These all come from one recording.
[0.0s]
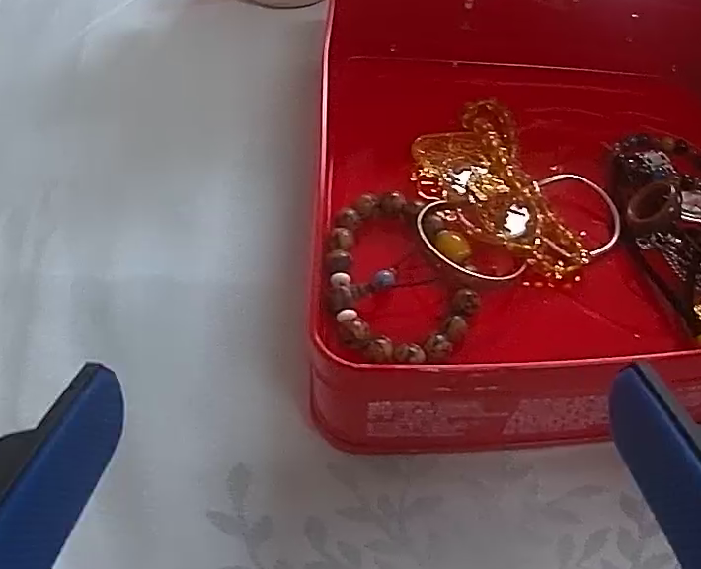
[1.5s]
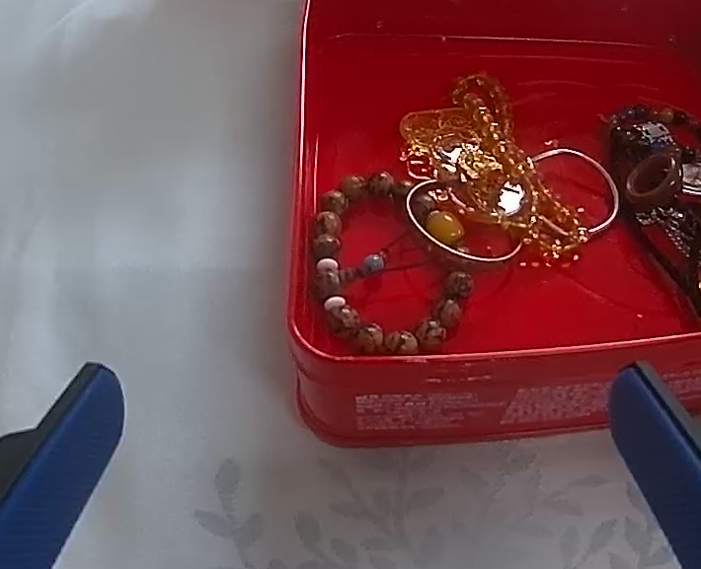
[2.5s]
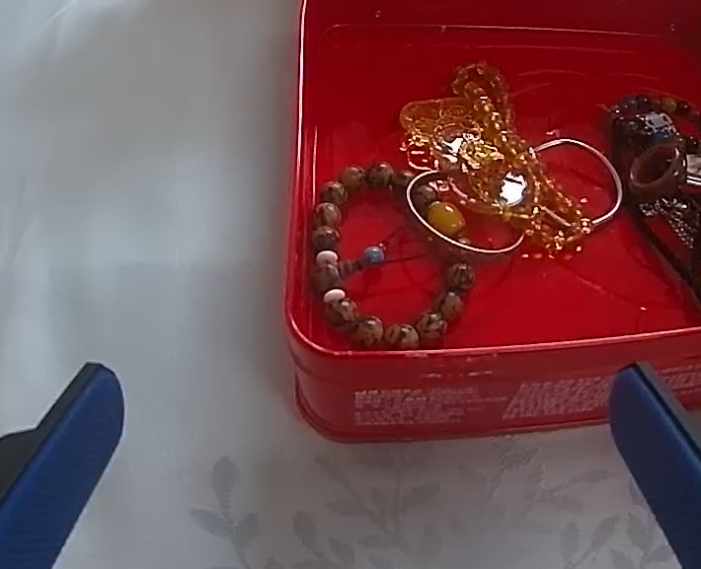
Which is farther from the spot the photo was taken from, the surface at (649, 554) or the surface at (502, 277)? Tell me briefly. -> The surface at (502, 277) is deeper.
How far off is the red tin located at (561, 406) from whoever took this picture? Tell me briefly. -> Roughly 17.2 centimetres from the viewpoint.
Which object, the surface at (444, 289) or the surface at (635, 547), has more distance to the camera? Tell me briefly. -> My answer is the surface at (444, 289).
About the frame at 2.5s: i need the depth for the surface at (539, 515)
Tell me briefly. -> 18.1 centimetres or so.
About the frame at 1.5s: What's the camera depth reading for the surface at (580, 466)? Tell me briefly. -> It's roughly 19.2 centimetres from the lens.
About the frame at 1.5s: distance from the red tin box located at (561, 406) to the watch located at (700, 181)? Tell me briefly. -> 13.6 centimetres or so.
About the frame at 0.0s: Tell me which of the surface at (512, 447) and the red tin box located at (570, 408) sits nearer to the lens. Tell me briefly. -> The nearer one is the red tin box located at (570, 408).
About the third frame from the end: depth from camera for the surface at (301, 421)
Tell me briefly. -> It's roughly 21.4 centimetres from the lens.
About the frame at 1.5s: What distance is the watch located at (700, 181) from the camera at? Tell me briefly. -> 23.3 centimetres from the camera.
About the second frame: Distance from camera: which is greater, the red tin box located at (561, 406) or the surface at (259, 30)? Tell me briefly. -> My answer is the surface at (259, 30).
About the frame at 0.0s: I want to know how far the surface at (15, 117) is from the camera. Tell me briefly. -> Close to 30.3 centimetres.
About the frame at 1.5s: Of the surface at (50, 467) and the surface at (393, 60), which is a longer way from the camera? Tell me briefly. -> The surface at (393, 60) lies farther out.
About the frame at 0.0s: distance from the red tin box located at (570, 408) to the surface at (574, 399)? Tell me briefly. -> Approximately 0.6 centimetres.
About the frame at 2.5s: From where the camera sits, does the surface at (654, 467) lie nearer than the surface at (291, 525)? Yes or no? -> yes
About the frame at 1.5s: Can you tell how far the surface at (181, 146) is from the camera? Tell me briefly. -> Somewhere near 27.3 centimetres.
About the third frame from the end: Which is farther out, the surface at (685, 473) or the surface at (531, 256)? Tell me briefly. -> It would be the surface at (531, 256).
